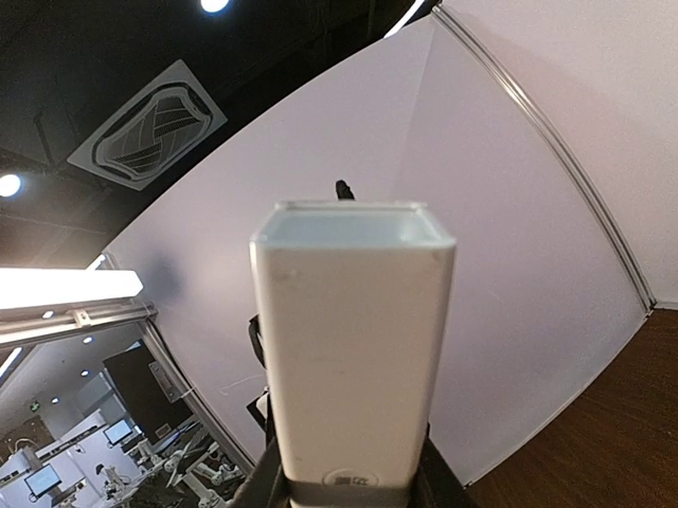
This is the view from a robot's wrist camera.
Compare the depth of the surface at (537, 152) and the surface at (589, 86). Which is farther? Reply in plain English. the surface at (537, 152)
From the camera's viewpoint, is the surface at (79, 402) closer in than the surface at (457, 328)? No.
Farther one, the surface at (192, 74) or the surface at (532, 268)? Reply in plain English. That's the surface at (192, 74).
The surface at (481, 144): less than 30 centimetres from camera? No.
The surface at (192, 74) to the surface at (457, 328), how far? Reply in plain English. Somewhere around 212.7 centimetres.
